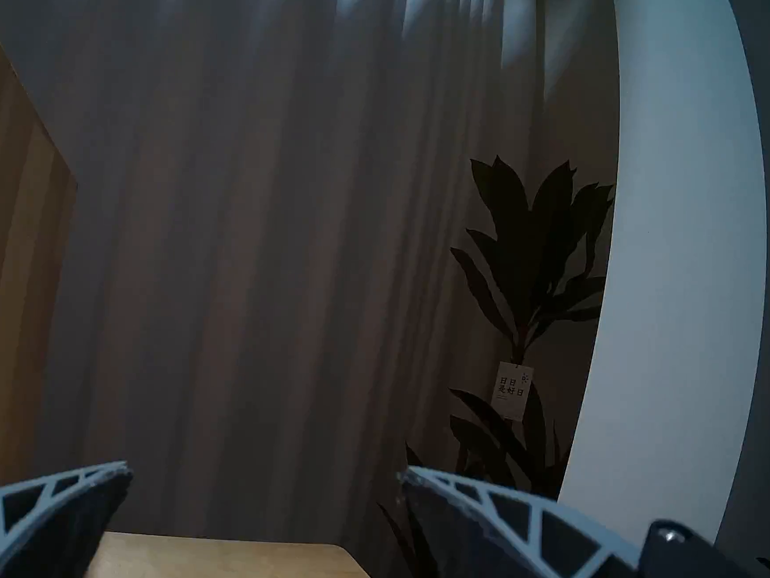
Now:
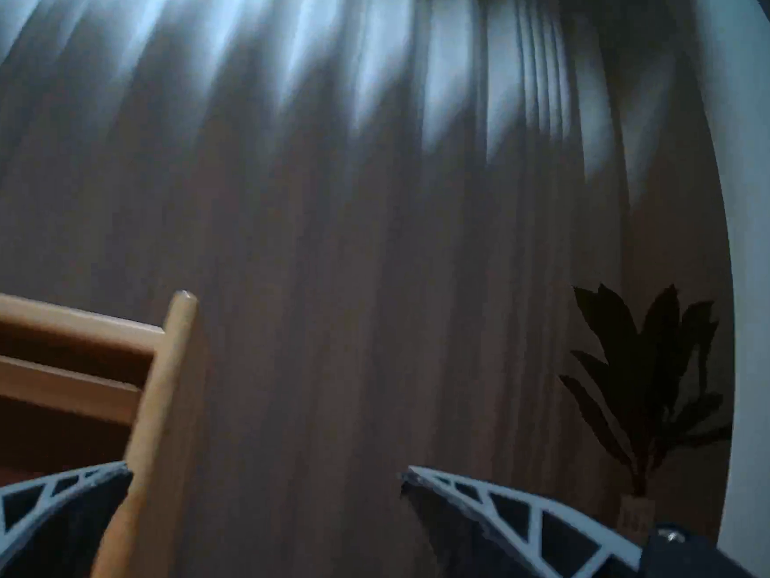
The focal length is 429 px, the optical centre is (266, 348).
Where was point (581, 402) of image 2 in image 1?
[469, 275]
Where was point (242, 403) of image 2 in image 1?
[135, 264]
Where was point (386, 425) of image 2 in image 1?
[282, 291]
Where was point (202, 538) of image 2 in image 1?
[97, 400]
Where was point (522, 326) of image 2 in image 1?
[422, 201]
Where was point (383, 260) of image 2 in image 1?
[286, 121]
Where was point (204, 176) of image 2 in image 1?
[96, 19]
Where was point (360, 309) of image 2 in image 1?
[260, 170]
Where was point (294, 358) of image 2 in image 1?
[190, 219]
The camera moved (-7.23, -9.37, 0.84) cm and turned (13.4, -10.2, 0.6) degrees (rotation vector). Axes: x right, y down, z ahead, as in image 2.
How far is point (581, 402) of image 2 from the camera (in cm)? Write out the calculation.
In image 1: (469, 275)
Lens distortion: too large to triangulate
Estimated depth ≈ 106.1 cm
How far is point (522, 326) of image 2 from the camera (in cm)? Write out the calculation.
In image 1: (422, 201)
Lens distortion: too large to triangulate
Estimated depth ≈ 122.9 cm
